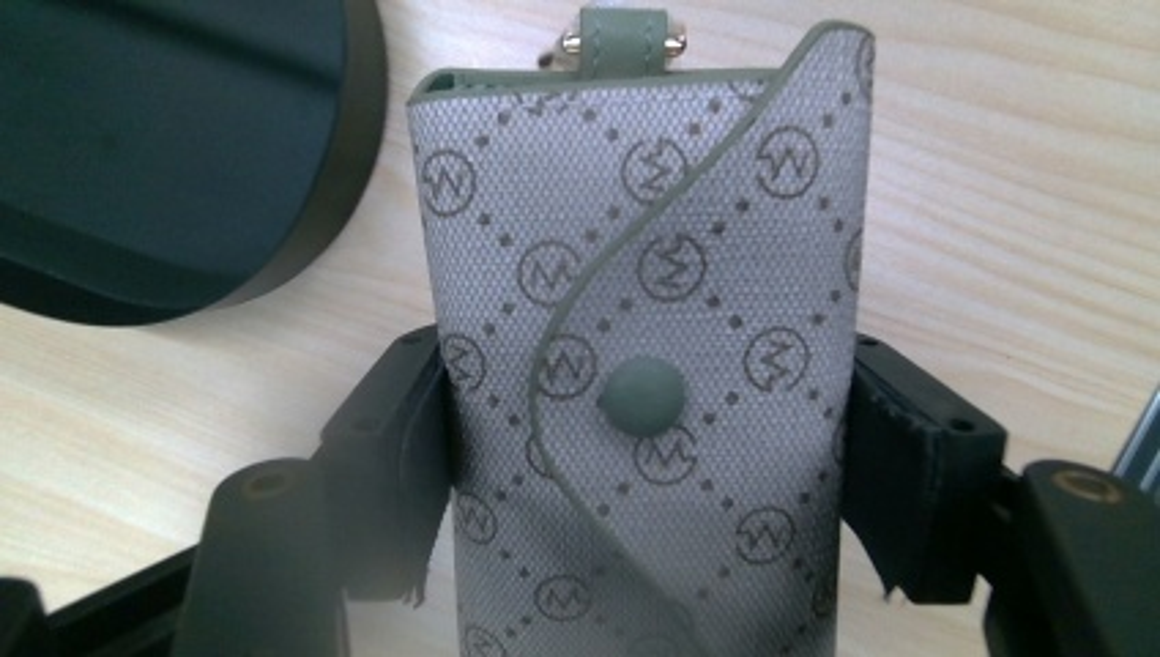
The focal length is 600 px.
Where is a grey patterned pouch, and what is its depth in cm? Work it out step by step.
Pixel: (641, 198)
Endpoints: (441, 339), (852, 339)
Size in pixels = 852 - 441 = 411 px
Actual size ≈ 5.3 cm
Distance from the camera = focal length · actual size / size in pixels = 600 · 5.3 / 411 = 7.7 cm
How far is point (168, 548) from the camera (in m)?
0.21
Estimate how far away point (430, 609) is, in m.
0.21
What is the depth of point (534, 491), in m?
0.08
